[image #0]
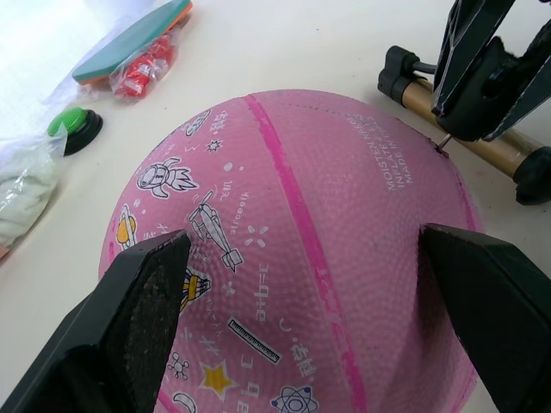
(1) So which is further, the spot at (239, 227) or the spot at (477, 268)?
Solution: the spot at (239, 227)
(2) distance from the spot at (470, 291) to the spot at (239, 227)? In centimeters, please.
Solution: about 5.9 cm
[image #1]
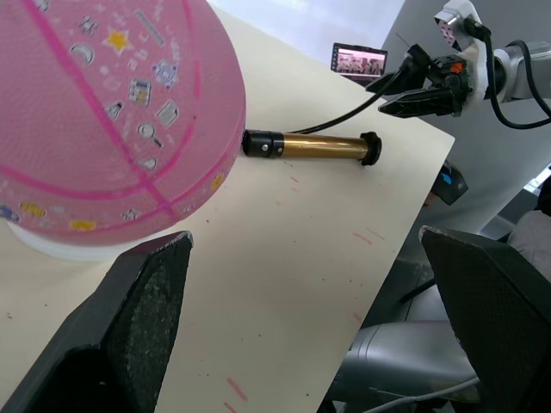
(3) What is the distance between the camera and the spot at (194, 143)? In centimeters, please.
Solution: about 17.4 cm
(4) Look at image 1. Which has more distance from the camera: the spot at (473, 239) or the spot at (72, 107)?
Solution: the spot at (72, 107)
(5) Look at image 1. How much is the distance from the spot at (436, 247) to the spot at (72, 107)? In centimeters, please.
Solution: about 14.7 cm
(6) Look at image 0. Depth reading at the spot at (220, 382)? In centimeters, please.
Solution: about 9.6 cm
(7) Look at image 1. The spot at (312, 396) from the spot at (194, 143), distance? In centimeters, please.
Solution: about 16.6 cm
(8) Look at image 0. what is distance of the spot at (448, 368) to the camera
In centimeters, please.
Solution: about 9.2 cm
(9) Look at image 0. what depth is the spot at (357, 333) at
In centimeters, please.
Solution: about 8.7 cm
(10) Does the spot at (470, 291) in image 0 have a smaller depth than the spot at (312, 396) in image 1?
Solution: yes
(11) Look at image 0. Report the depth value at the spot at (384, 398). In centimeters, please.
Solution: about 8.5 cm
